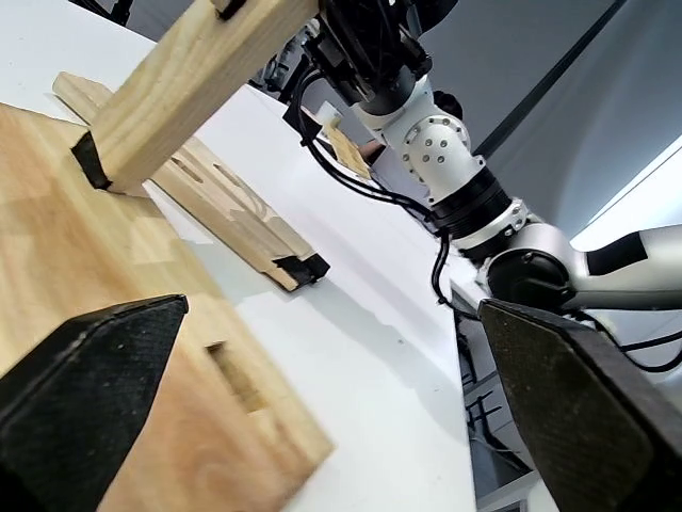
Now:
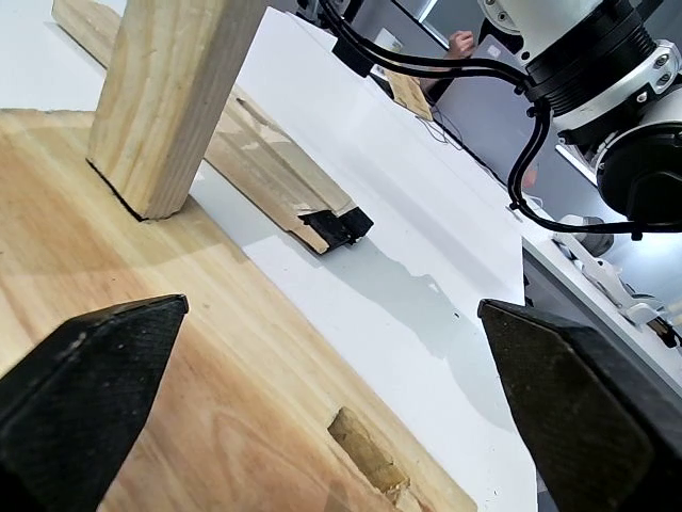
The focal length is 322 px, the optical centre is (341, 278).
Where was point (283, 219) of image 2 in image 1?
[259, 263]
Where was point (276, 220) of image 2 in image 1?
[252, 264]
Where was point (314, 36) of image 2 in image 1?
[268, 106]
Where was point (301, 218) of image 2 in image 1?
[273, 262]
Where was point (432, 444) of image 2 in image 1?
[387, 439]
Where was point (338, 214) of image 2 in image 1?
[302, 259]
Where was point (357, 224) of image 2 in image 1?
[317, 267]
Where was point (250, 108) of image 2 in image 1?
[225, 172]
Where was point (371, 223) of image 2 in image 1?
[328, 266]
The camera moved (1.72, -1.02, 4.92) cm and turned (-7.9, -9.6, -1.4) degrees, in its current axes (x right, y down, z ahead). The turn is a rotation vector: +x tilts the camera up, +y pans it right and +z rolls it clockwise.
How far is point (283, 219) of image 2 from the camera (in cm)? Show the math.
Match in image 1: (259, 263)
Lens distortion: small
Without the rotation = (259, 263) rotated by (7.9, 9.6, 1.4) degrees = (315, 218)
Shift in x = 315 - 283 = 32 px
Pixels from centre = 315 - 341 = -26 px
Depth = (focal length × move right - pixels from centre × move ahead) / shift = (322 × 1.72 - (-26) × 4.92) / 32 = (553.84 - (-127.92)) / 32 = 681.76 / 32 = 21.3 cm
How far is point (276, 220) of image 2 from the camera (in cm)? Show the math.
Match in image 1: (252, 264)
Lens distortion: small
Without the rotation = (252, 264) rotated by (7.9, 9.6, 1.4) degrees = (308, 219)
Shift in x = 308 - 276 = 32 px
Pixels from centre = 308 - 341 = -33 px
Depth = (focal length × move right - pixels from centre × move ahead) / shift = (322 × 1.72 - (-33) × 4.92) / 32 = (553.84 - (-162.36)) / 32 = 716.2 / 32 = 22.4 cm
